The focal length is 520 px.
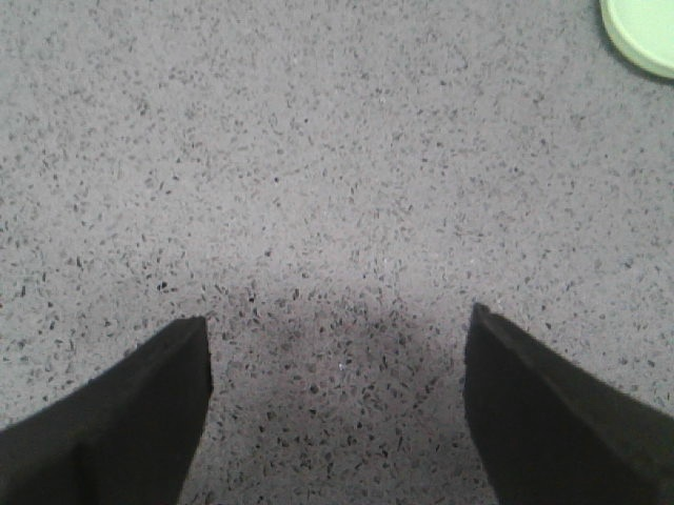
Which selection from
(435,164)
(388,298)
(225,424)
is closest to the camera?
(225,424)

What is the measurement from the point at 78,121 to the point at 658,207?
0.829 ft

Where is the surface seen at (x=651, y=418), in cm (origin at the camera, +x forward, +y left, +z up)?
(7.2, -4.3, -2.6)

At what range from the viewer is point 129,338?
18.6 centimetres

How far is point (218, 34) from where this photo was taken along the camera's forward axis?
0.240 m

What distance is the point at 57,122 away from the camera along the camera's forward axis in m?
0.216

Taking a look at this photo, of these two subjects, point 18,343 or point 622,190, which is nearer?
point 18,343

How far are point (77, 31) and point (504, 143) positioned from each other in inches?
7.82

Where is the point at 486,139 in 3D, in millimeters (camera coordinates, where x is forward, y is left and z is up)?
(234, -67, 41)

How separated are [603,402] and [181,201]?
0.558 ft

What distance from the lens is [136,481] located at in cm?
8.0

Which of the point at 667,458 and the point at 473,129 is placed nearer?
the point at 667,458

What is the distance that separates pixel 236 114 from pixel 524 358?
171 mm

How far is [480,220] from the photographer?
218 mm

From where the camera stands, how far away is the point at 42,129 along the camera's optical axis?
0.701ft

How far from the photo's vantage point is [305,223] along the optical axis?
0.210 meters

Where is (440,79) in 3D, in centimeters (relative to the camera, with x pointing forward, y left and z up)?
(24.4, -4.8, 7.0)

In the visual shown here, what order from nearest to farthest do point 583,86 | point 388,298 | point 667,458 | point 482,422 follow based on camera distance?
point 667,458 → point 482,422 → point 388,298 → point 583,86

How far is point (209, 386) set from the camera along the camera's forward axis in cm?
11.5

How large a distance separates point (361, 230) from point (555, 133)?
0.344 ft

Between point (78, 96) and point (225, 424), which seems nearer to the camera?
point (225, 424)

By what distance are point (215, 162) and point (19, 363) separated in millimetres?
101

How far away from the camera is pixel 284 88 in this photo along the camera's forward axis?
233mm
